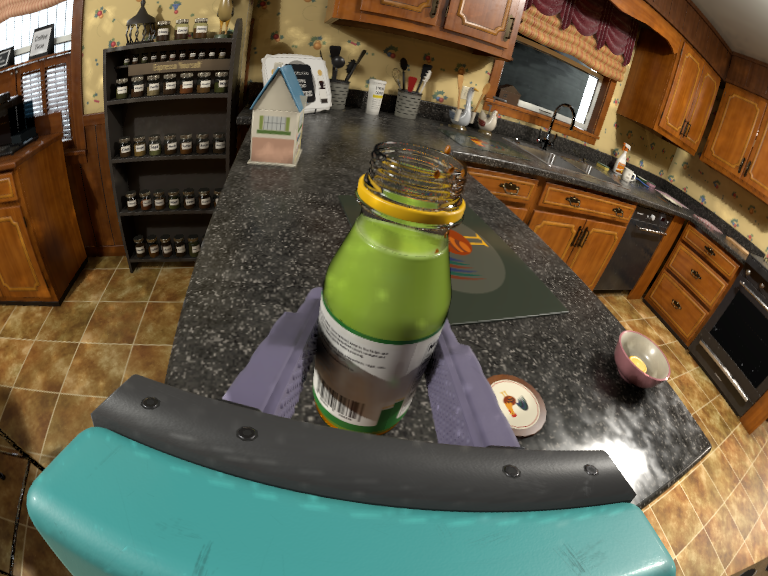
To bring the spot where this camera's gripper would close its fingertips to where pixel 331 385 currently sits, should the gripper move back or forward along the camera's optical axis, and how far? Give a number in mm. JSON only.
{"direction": "back", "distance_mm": 46}

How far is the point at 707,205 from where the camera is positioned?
227.7 cm

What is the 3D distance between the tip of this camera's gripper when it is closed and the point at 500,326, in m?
0.350

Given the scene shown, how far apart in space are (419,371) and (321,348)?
0.046 m

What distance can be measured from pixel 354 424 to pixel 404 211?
0.375 ft

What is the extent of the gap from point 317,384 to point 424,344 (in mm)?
66

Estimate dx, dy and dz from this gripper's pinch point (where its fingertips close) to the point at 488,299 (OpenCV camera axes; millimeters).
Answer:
(171, 1, 339)

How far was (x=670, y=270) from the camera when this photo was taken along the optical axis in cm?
231.3

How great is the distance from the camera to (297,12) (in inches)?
55.78

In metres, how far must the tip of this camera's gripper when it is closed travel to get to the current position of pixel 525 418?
0.267

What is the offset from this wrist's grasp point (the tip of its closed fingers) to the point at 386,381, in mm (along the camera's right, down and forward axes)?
(6, 23, -58)

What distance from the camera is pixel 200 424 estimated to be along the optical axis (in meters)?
0.064

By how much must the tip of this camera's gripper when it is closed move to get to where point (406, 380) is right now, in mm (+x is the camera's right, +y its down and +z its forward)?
(15, 24, -52)

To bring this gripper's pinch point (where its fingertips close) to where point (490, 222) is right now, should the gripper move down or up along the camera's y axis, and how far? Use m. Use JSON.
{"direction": "up", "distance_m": 0.175}

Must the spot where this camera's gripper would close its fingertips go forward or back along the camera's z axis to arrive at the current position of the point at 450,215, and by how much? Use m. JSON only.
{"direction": "back", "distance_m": 0.092}

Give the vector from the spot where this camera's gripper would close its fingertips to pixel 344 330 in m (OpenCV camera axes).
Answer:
(-0.011, -0.001, -0.070)

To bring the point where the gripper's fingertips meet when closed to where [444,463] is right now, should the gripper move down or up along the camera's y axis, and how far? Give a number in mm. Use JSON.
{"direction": "down", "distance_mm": 20}

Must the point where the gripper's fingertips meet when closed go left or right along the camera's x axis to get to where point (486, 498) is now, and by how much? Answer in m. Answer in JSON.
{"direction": "right", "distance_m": 0.026}

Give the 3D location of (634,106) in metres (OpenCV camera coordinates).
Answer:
(1.918, -1.390, 1.982)

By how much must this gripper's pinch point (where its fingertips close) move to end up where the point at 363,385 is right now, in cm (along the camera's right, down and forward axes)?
(-0.4, 2.5, -5.6)
